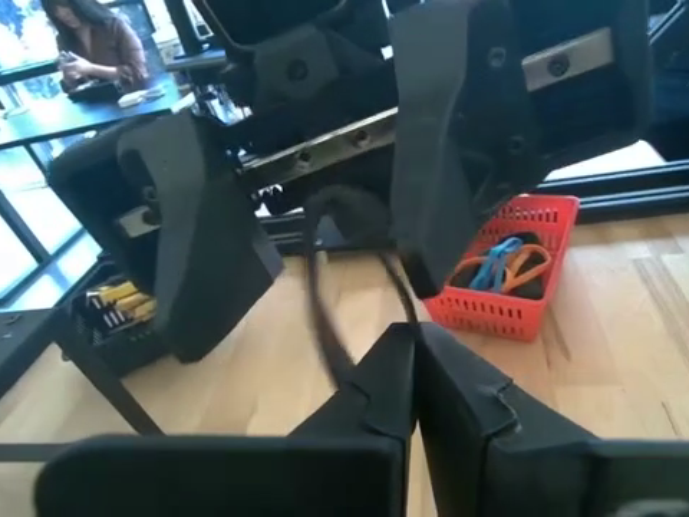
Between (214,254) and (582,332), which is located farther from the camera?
(582,332)

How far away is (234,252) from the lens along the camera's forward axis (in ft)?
0.426

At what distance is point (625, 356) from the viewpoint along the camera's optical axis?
0.336 meters

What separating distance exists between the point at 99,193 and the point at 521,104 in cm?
13.7

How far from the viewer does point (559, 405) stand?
31.9 cm

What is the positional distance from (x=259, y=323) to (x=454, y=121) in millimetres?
402

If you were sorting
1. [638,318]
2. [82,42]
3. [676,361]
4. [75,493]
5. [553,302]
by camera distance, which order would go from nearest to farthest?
[75,493] → [676,361] → [638,318] → [553,302] → [82,42]

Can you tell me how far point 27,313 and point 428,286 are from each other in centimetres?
30.2

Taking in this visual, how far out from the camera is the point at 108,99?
82.78 inches

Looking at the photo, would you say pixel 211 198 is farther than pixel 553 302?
No

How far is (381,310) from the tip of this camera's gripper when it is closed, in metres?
0.341

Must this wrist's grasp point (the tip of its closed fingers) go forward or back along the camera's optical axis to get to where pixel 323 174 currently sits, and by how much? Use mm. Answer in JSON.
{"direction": "forward", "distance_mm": 48}

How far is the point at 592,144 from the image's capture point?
5.37 inches

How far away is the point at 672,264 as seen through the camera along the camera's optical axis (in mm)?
399

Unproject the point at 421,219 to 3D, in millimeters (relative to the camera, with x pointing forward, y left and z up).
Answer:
(82, -14, 7)

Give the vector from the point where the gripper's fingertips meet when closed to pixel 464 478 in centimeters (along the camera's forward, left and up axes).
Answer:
(-4.2, -0.2, -1.2)

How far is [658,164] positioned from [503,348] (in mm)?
305

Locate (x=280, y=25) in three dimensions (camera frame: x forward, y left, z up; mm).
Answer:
(147, 20, 73)

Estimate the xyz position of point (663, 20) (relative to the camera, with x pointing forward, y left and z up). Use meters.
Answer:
(0.369, -0.263, 0.196)

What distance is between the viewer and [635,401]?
0.306m

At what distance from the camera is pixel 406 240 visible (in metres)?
0.079

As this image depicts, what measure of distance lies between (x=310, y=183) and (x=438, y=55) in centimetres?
6.3

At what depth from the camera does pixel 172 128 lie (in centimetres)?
13.6

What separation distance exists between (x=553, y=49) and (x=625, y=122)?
3.1 centimetres

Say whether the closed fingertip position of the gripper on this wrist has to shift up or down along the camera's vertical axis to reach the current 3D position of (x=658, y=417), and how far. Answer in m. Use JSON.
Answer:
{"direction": "down", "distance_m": 0.084}

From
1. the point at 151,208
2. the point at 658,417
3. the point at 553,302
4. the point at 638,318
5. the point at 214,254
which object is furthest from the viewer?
the point at 553,302
